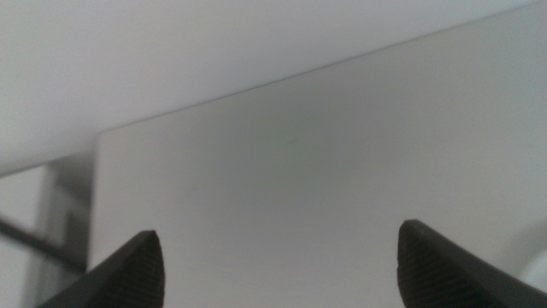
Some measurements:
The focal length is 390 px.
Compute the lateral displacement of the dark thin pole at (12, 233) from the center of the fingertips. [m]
Something like 0.265 m to the left.
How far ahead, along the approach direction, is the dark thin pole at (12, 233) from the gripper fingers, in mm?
Around 235 mm forward.
